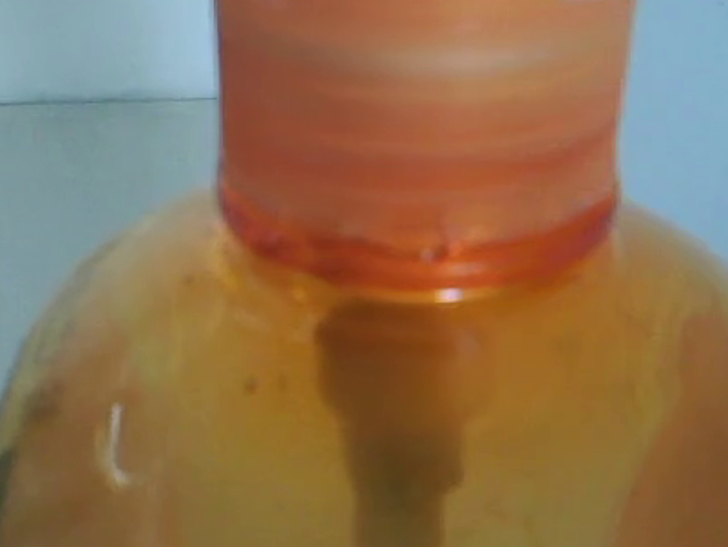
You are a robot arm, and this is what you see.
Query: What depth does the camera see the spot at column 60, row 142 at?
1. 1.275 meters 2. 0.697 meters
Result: 2
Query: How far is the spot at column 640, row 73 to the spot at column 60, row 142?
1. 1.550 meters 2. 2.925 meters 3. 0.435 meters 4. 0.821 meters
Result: 3
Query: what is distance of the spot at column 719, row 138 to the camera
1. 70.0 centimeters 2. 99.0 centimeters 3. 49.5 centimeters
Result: 3
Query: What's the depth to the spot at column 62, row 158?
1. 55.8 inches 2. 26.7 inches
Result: 2
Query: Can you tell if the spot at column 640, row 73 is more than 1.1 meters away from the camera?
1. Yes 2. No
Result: 2
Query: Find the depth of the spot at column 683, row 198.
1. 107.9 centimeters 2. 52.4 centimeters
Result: 2
